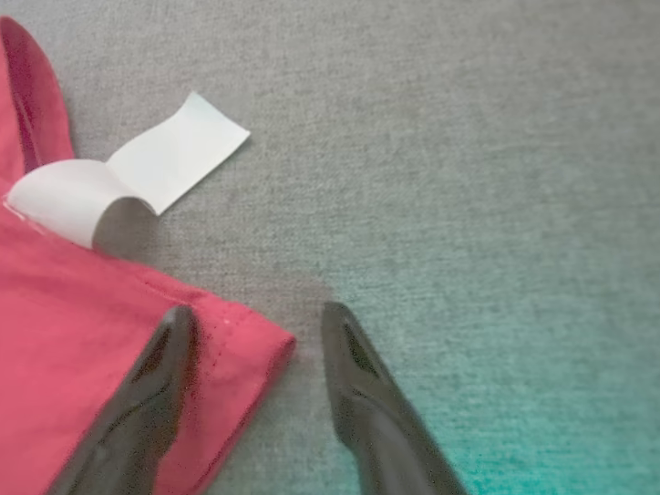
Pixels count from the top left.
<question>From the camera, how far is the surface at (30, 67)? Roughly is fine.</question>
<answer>0.13 metres</answer>
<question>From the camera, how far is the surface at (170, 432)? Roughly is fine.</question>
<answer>0.08 metres</answer>
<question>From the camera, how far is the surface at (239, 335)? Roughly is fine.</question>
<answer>0.09 metres</answer>
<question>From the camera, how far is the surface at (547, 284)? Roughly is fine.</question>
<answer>0.10 metres</answer>
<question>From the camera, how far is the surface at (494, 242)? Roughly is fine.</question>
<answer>0.10 metres</answer>
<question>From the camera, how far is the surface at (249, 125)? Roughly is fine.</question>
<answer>0.12 metres</answer>
